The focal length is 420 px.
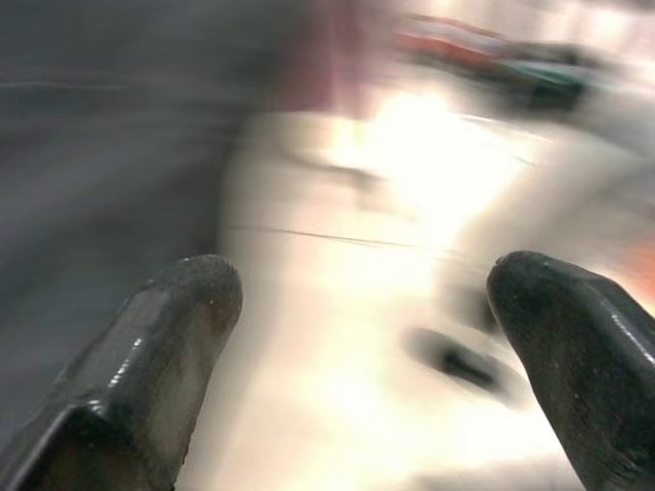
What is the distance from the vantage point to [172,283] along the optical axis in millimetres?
76

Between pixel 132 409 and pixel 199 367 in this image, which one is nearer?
pixel 132 409

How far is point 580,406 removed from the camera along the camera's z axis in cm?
6.9

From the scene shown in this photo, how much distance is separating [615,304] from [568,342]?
10 mm

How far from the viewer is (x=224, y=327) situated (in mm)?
96

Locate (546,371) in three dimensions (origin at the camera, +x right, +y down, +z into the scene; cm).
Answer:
(4.3, 2.5, 8.1)

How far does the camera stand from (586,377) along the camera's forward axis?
67 mm

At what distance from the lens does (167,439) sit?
6.6cm

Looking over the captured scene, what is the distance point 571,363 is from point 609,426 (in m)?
0.012

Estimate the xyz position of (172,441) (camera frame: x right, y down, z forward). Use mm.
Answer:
(-27, 33, 69)

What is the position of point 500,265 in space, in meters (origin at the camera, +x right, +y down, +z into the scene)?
(0.042, 0.005, 0.101)

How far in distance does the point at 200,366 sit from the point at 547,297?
0.223 ft

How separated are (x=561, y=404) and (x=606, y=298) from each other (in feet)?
0.072

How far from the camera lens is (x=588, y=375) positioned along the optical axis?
67mm

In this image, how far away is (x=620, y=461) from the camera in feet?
0.197

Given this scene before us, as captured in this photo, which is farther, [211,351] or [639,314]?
[211,351]

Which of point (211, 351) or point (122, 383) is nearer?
point (122, 383)

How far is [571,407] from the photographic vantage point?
72 mm

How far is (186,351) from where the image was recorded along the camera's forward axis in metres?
0.071

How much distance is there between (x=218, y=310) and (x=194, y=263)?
0.011m

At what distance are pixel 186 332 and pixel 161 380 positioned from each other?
10 mm
